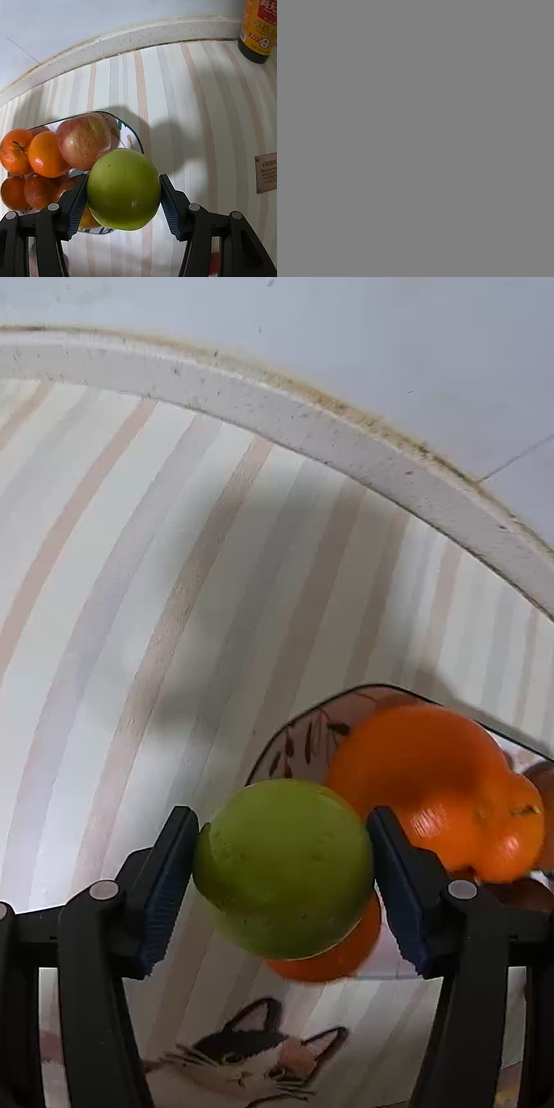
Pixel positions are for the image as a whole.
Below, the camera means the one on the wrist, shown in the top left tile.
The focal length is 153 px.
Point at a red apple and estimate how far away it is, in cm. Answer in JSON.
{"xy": [85, 142], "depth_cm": 14.7}
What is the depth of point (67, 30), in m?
0.194
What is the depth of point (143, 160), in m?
0.101
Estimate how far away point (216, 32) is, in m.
0.175
